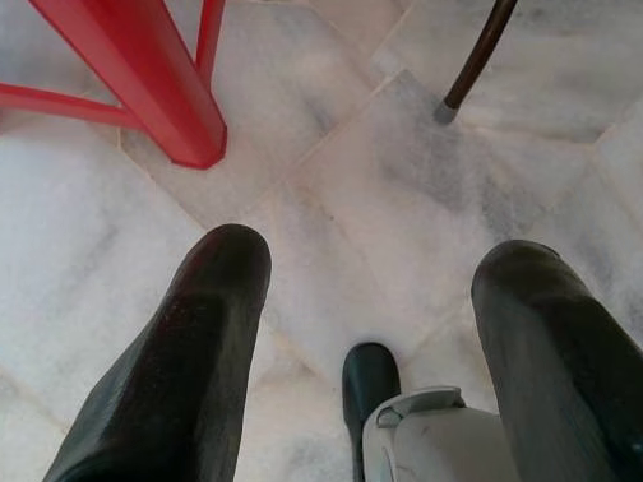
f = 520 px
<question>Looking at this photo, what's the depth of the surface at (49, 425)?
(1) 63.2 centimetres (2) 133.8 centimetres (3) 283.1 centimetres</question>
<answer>(1)</answer>
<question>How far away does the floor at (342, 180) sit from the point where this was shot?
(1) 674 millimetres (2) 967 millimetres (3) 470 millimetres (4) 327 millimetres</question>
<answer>(1)</answer>
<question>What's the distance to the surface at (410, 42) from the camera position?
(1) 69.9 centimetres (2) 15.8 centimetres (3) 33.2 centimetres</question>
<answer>(1)</answer>
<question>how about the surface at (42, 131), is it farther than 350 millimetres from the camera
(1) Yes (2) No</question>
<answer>(1)</answer>
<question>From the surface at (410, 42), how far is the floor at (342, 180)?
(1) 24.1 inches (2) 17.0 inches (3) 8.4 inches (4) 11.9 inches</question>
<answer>(3)</answer>
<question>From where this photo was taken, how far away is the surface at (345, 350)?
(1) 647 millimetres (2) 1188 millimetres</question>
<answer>(1)</answer>
